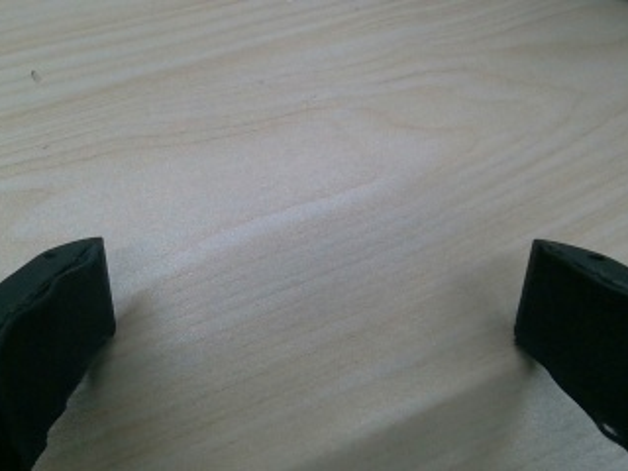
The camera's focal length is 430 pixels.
Give me the depth of pixel (256,248). Measure in cm.
About 10.5 cm.
what's the real distance pixel (446,234) to pixel (256,248)
Measure in cm.
About 4.8 cm.
I'd like the distance from the camera to pixel (234,316). Measure in cm.
About 9.7 cm.
am i right that pixel (75,379) is further from camera than pixel (195,352)
No.
